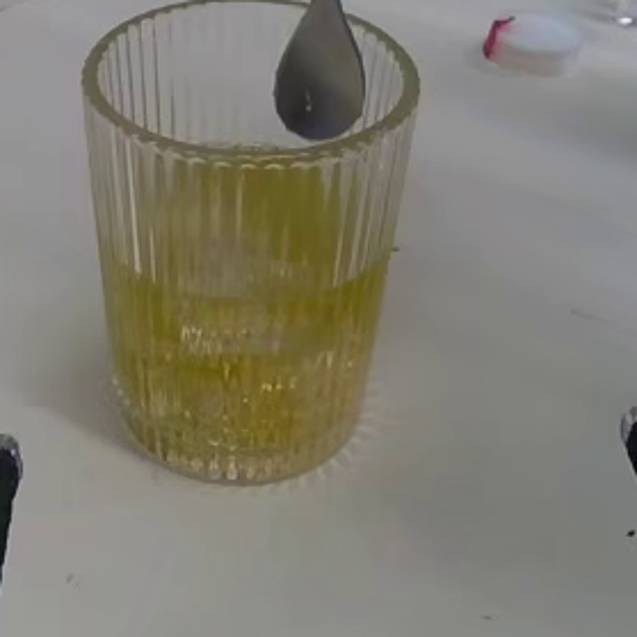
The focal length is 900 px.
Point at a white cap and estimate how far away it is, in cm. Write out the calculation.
Pixel: (539, 44)
Opposite edges: (485, 44), (581, 44)
Size in the image = 581 − 485 = 96 px
True size ≈ 4.0 cm
Depth = focal length × true size ÷ size in the image = 900 × 4.0 ÷ 96 = 37.5 cm
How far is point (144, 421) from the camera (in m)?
0.221
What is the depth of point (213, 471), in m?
0.224
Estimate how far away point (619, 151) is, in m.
0.332
